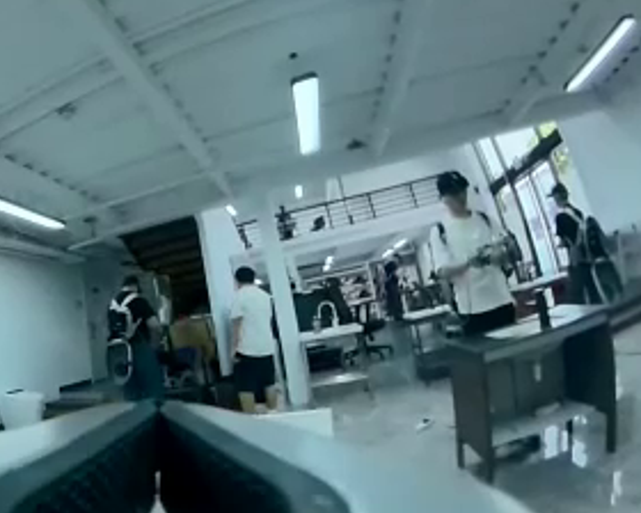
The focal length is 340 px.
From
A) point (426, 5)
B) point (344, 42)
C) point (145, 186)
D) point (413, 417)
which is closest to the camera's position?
point (426, 5)

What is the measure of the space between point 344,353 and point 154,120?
3624 millimetres

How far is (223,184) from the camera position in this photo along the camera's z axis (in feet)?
13.574

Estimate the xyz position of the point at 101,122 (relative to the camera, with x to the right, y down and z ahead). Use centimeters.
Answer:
(-177.7, -117.5, 239.7)

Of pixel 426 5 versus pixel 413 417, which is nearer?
pixel 426 5

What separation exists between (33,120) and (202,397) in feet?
12.141

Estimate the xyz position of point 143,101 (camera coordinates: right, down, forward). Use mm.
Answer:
(-1349, -1283, 2382)

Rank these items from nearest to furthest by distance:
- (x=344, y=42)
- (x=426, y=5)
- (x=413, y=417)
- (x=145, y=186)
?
(x=426, y=5) → (x=344, y=42) → (x=413, y=417) → (x=145, y=186)

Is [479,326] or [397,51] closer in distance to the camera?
[479,326]

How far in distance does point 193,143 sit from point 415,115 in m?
2.661

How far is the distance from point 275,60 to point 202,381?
378.1 centimetres

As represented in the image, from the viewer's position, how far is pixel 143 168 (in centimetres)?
343.1

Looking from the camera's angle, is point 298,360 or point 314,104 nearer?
point 314,104

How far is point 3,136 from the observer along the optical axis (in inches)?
77.09

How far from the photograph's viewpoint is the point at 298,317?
14.686ft

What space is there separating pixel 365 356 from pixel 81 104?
439.3 cm

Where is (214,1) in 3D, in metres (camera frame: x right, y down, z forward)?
(-0.513, -1.555, 1.741)

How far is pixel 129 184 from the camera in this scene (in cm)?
368.4

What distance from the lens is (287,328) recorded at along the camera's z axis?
4295 mm

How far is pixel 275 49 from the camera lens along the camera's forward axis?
93.68 inches

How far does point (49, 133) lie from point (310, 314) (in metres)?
3.625

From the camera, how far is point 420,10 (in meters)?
2.190

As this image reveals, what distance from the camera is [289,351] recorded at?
424.9 cm
